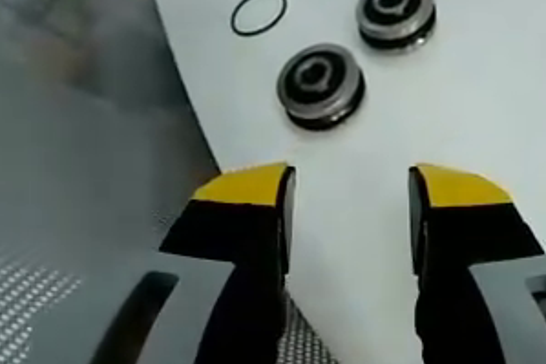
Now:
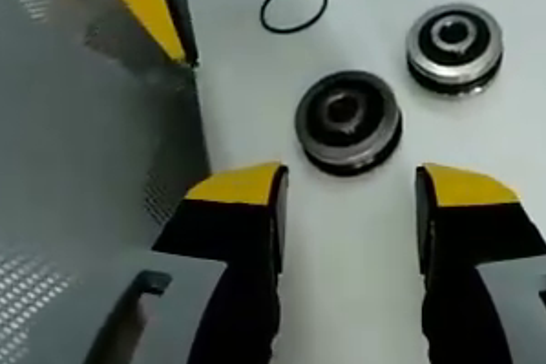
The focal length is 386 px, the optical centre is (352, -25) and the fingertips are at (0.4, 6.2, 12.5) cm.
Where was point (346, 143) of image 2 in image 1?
[320, 98]
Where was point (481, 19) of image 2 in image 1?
out of view
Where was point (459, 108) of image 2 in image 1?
[406, 60]
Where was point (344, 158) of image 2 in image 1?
[321, 110]
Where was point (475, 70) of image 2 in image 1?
[414, 24]
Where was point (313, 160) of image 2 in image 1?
[295, 120]
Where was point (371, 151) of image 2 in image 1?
[342, 101]
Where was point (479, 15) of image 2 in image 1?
out of view
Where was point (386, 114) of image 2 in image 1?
[348, 71]
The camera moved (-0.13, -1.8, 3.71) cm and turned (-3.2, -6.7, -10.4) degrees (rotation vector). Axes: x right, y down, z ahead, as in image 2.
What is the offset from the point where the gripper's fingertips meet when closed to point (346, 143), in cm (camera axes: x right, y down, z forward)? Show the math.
Same point in image 1: (320, 98)
Lens distortion: too large to triangulate
Depth by eye ~ 13.5 cm
Right of the camera ~ -0.2 cm
Down from the camera ~ 6.3 cm
Offset = (right, down, depth) - fingertips = (-0.2, 6.3, 13.5) - (0.4, 6.2, 12.5) = (-0.6, 0.1, 1.0) cm
Would the fingertips close on that exact spot? maybe
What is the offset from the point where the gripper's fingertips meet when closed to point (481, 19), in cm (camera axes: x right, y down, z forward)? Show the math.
Same point in image 1: out of view, so can't triangulate
Depth by eye ~ 16.3 cm
Right of the camera ~ 5.7 cm
Down from the camera ~ 1.9 cm
Offset = (right, down, depth) - fingertips = (5.7, 1.9, 16.3) - (0.4, 6.2, 12.5) = (5.3, -4.3, 3.8) cm
Would the fingertips close on that exact spot? no
